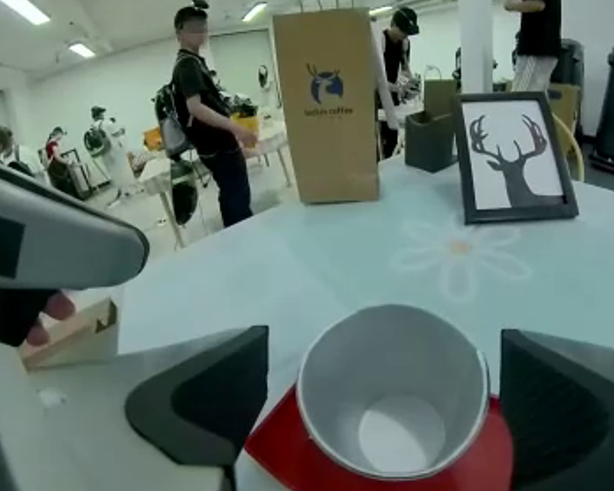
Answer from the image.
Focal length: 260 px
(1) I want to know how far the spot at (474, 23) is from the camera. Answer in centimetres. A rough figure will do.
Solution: 146cm
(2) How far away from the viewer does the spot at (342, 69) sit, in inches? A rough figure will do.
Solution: 11in
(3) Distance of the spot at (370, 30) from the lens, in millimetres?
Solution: 248mm
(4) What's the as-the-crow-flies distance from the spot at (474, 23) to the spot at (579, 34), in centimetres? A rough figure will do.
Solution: 108cm
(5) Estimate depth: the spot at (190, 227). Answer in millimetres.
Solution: 2548mm
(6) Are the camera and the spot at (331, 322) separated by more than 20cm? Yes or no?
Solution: yes
